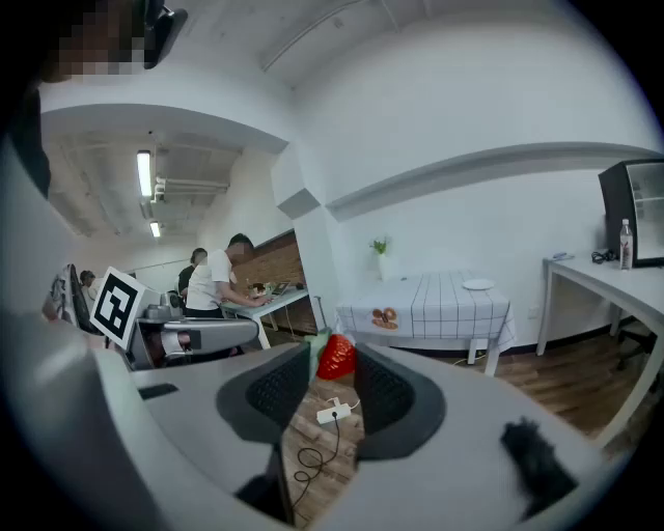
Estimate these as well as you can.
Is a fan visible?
No
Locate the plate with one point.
(477, 283)
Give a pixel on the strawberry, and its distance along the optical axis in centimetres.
(337, 356), 9.9 cm
